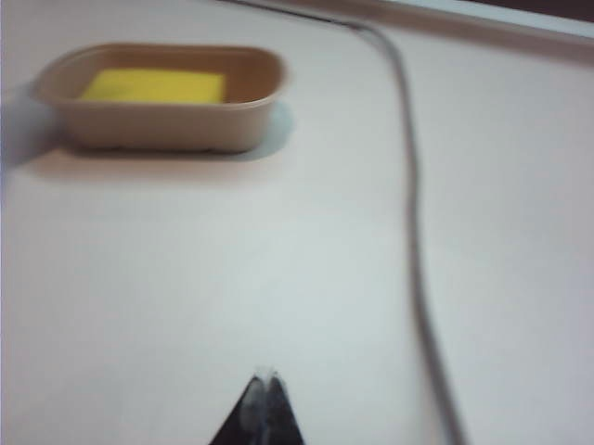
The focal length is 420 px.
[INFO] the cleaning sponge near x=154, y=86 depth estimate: 0.351 m.
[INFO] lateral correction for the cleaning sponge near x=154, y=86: Left 0.120 m.
